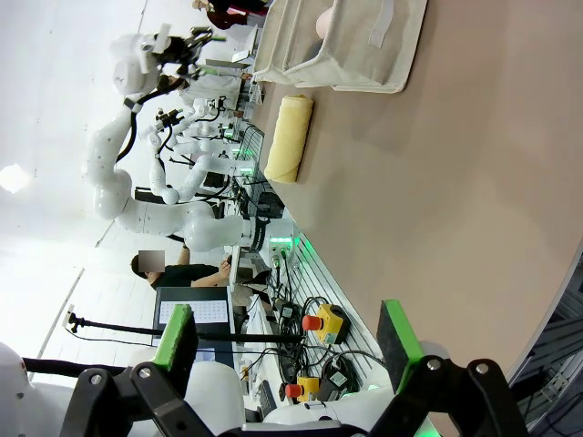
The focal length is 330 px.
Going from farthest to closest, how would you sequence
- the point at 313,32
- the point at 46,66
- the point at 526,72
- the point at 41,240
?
the point at 41,240 > the point at 46,66 > the point at 313,32 > the point at 526,72

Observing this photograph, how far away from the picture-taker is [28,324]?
8.375ft

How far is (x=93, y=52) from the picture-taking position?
11.514 ft

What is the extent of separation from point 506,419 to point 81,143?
16.232ft

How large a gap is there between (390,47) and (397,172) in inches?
6.98

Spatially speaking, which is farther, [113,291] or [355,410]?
[113,291]

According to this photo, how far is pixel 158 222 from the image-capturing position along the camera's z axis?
100.0cm

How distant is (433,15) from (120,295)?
13.364 ft

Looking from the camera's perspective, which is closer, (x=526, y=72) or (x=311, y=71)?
(x=526, y=72)

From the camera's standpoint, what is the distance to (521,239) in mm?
234

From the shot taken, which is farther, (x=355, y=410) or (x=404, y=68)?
(x=355, y=410)

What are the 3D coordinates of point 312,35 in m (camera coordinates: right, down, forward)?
(0.043, -0.391, 0.607)

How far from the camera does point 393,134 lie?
439 millimetres

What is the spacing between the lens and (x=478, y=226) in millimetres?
284

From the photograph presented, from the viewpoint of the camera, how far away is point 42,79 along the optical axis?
3325mm

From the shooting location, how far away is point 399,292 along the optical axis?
38.8 cm

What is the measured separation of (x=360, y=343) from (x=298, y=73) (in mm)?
585

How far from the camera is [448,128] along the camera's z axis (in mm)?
333

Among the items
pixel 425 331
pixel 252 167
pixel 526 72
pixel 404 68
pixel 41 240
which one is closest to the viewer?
pixel 526 72

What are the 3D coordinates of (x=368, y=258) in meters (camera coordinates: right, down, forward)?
(0.110, 0.048, 0.467)

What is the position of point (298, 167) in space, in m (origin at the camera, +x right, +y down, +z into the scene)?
(0.015, -0.143, 0.812)

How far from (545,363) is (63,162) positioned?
200.73 inches

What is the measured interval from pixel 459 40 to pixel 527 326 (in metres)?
0.317
